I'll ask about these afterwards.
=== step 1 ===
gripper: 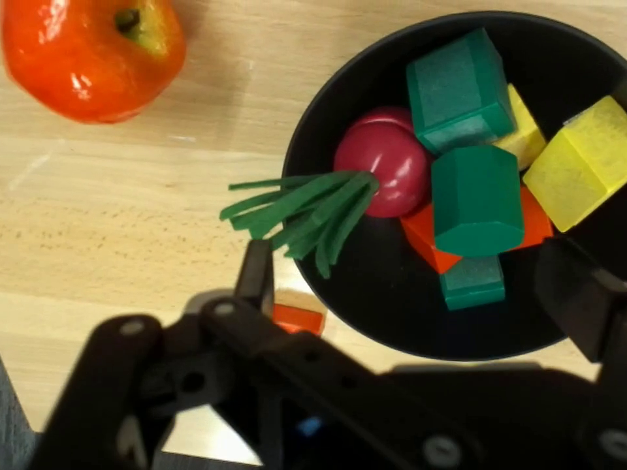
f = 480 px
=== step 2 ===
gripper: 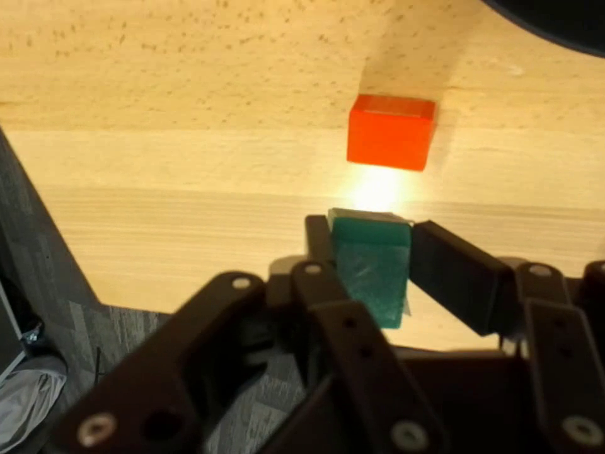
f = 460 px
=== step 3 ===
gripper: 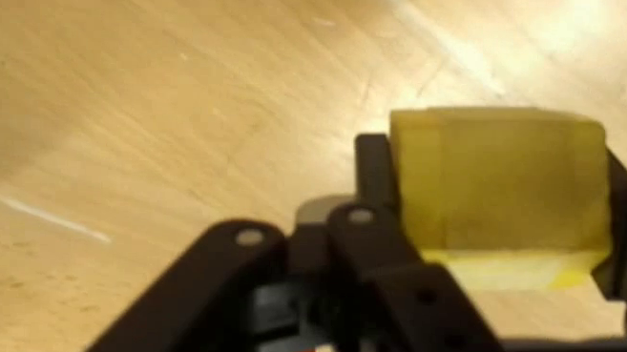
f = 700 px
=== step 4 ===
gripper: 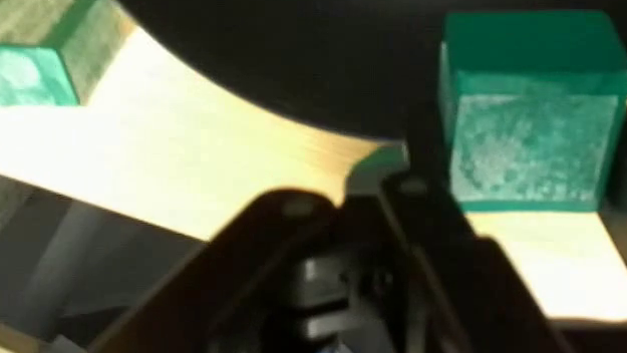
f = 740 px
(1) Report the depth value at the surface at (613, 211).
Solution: 14.0 cm
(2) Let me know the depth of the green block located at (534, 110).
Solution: 12.6 cm
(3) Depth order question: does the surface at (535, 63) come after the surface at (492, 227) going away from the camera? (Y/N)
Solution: N
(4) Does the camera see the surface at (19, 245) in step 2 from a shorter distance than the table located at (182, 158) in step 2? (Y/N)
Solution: N
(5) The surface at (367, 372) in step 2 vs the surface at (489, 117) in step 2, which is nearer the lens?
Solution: the surface at (367, 372) in step 2
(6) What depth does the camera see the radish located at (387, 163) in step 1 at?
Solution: 21.8 cm
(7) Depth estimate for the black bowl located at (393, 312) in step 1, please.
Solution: 26.3 cm
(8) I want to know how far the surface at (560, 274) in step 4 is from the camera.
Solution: 34.6 cm
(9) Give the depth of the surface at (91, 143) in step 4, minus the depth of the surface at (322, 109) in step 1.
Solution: 12.7 cm
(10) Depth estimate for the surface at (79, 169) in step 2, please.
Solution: 31.1 cm
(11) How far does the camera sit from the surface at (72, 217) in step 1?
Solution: 33.6 cm
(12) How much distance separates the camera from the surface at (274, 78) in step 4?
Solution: 20.6 cm
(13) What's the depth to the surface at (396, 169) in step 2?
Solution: 24.3 cm
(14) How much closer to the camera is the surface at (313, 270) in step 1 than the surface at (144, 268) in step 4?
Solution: 120.4 cm
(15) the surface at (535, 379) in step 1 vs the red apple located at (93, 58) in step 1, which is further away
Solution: the red apple located at (93, 58) in step 1
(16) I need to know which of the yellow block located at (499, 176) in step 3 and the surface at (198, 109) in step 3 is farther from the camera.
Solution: the surface at (198, 109) in step 3
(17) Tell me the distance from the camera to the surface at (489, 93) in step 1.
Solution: 19.1 cm
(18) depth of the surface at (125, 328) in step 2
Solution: 202.8 cm
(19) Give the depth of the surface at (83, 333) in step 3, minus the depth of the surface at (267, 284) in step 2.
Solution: 13.0 cm
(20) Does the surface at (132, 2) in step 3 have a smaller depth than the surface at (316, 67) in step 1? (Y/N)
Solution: Y
